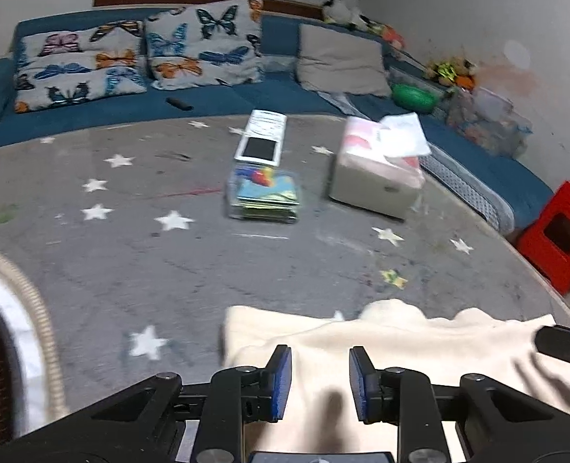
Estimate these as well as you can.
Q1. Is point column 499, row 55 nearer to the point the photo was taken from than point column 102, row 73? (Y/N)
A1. N

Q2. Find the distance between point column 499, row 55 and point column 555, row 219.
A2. 1.09 m

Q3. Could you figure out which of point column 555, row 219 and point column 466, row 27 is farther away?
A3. point column 466, row 27

